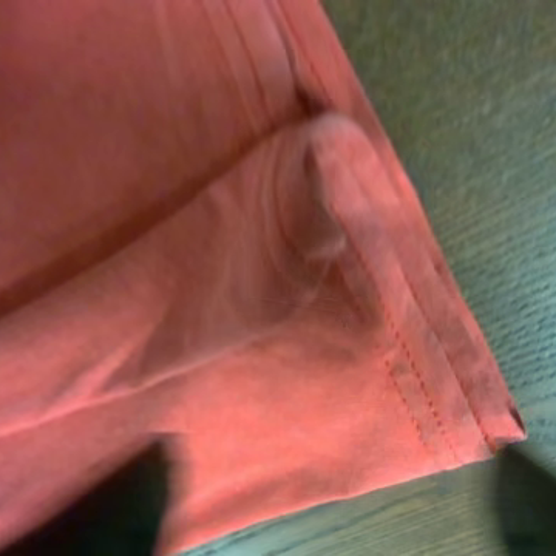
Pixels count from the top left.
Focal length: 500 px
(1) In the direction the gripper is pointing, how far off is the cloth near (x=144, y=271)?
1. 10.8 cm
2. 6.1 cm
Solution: 2. 6.1 cm
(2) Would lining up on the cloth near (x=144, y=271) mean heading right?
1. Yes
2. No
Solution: 2. No
